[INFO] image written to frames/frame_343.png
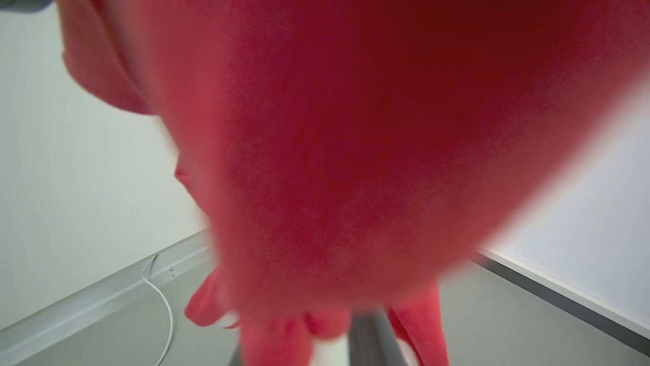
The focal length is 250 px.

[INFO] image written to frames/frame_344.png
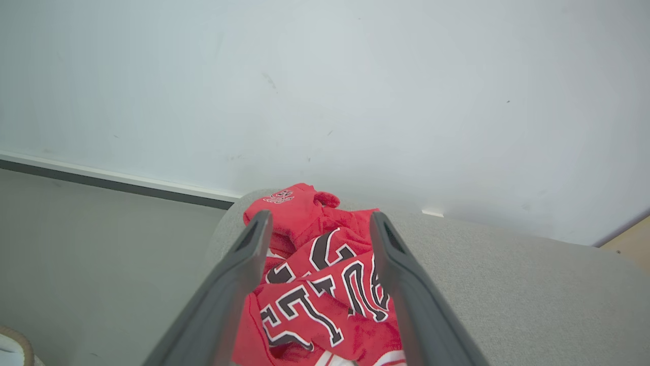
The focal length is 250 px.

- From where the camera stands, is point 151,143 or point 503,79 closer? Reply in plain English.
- Point 503,79 is closest.
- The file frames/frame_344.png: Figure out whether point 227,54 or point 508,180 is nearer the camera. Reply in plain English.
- Point 227,54 sits closer.
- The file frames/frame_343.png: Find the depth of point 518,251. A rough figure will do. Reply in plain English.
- That's 60 centimeters.
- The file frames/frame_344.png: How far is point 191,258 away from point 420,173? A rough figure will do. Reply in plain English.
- Around 63 centimeters, point to point.
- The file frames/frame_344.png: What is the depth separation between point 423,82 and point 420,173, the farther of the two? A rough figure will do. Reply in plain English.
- It's 14 centimeters farther away.
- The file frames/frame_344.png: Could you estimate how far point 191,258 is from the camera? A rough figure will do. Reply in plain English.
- The depth is 66 centimeters.
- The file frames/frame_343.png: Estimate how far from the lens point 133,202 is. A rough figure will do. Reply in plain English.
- Looks like 56 centimeters.
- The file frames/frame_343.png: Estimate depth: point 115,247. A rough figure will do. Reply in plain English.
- Estimated at 56 centimeters.
